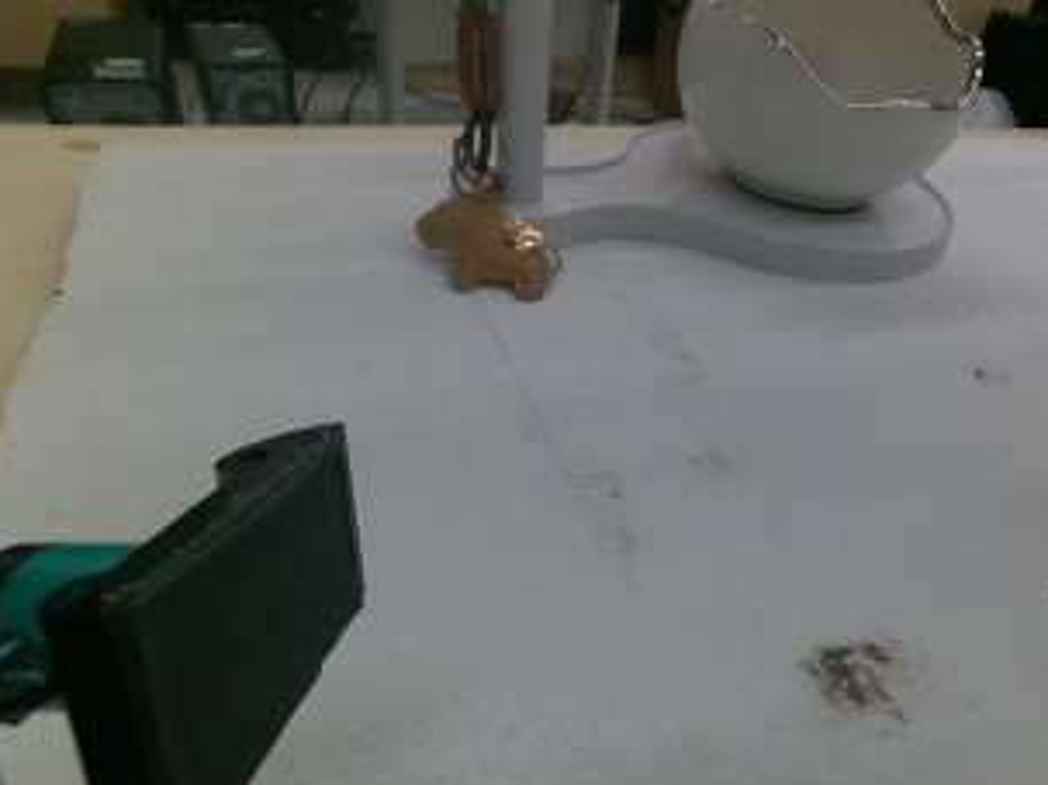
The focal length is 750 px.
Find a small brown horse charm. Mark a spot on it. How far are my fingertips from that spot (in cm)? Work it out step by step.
Where the fingertips would meet: pixel (704, 464), depth ≈ 11.4 cm
Small brown horse charm: pixel (499, 254), depth ≈ 28.4 cm
Ahead = object depth - fingertip depth = 28.4 - 11.4 = 17.0 cm
Right of the fingertips ≈ -6.3 cm
Down from the fingertips ≈ -6.8 cm
Distance = sqrt(ahead^2 + right^2 + down^2) = sqrt(17.0^2 + (-6.3)^2 + (-6.8)^2) = 19.4 cm
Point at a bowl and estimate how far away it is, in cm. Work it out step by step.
Location: (779, 77)
Edges: (686, 105), (966, 105)
Span in the image = 966 - 686 = 280 px
True span ≈ 11.9 cm
Distance = focal length * true span / span in the image = 750 * 11.9 / 280 = 31.9 cm
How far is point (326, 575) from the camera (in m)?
0.084
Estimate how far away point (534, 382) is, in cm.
24.1
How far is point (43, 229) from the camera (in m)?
0.308
